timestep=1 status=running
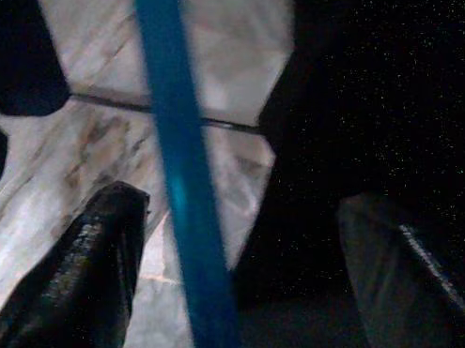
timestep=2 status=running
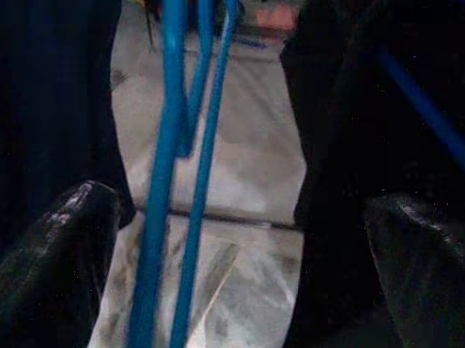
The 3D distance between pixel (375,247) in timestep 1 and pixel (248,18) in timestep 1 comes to 38 inches.
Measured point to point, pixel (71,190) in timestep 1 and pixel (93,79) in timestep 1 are 10 inches apart.
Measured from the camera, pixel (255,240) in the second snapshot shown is 35 inches away.
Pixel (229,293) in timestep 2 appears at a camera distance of 32 inches.
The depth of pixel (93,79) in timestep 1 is 32 inches.
